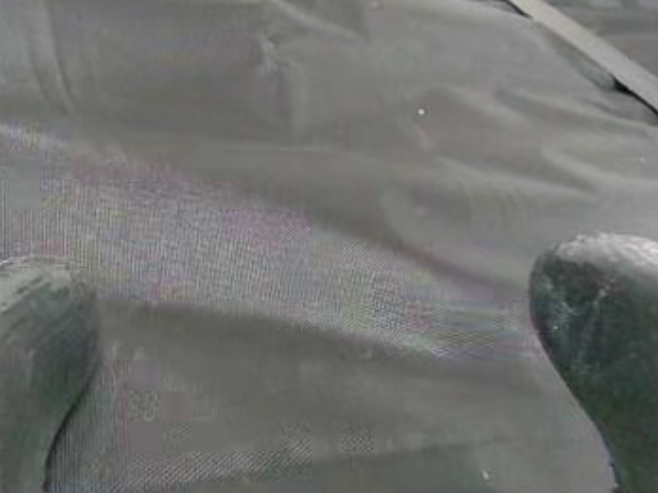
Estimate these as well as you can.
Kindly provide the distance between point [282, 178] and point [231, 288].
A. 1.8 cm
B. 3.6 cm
B
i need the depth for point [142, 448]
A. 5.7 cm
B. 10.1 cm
B
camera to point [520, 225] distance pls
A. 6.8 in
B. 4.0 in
A
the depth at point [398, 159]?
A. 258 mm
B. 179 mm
B
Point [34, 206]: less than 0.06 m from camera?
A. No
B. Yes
A
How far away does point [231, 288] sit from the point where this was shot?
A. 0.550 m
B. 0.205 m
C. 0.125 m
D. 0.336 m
C
